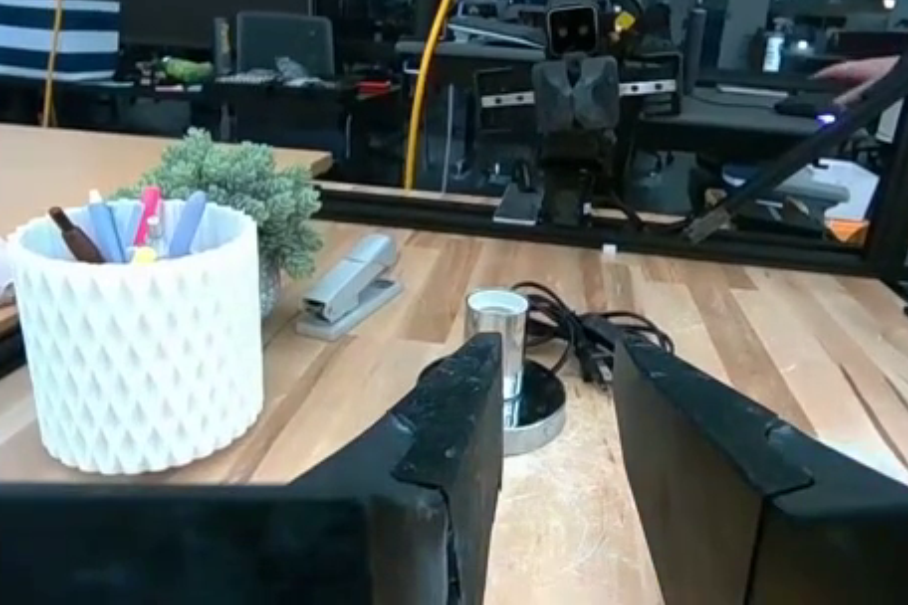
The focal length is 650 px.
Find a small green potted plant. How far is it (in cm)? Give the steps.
Location: (229, 170)
Edge pixels: (169, 147), (313, 266)
Apparent size = √((313 − 169)² + (266 − 147)²) = 187 px
Actual size ≈ 13.3 cm
Distance = focal length × actual size / apparent size = 650 × 13.3 / 187 = 46.2 cm
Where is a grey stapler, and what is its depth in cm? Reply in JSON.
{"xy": [353, 289], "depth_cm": 51.9}
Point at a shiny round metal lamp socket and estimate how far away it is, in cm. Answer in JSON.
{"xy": [534, 414], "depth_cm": 39.0}
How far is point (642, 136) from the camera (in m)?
1.093
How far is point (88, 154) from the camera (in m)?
1.014
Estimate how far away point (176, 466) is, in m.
0.339
